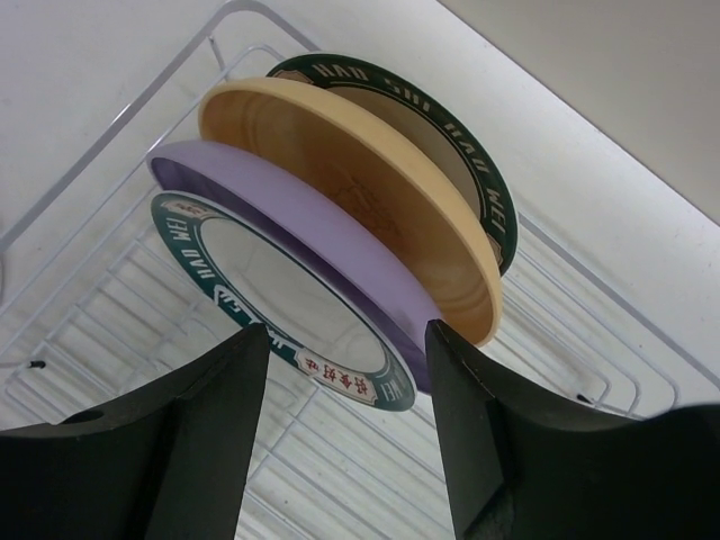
Tell me which of the spot at column 172, row 26 and the teal-rimmed white plate at column 253, row 277 sits nearer to the lens.
Answer:
teal-rimmed white plate at column 253, row 277
Find the distance between the spot at column 557, row 295 and the camera. [metres] Leave out the unit.
Answer:
0.387
What's the range from the camera to the spot at column 658, row 316 in metres? Leave out the unit.
Answer:
0.401
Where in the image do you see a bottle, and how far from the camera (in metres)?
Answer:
Bottle not found.
